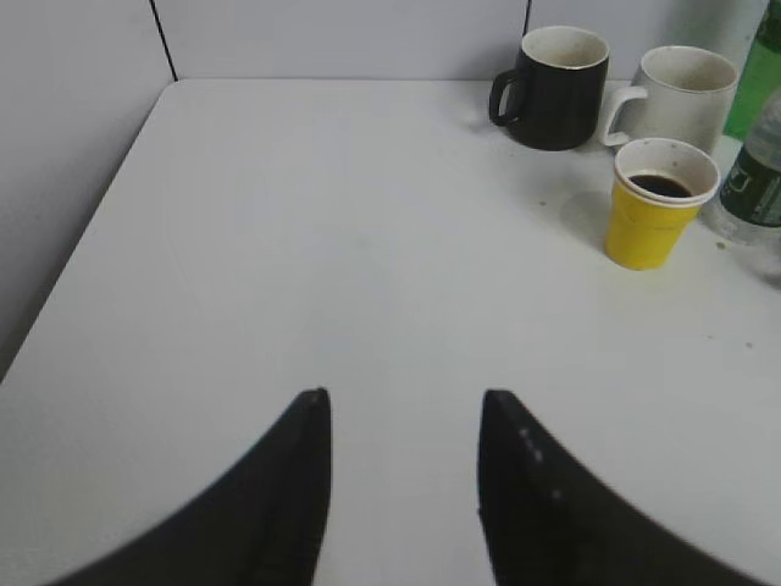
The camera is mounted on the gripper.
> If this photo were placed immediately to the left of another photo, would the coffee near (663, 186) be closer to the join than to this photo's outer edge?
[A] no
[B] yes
B
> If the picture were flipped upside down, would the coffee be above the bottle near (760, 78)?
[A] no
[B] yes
B
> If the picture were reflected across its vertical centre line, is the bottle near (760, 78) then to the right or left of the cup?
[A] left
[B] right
A
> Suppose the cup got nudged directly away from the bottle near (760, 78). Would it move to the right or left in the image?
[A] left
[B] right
A
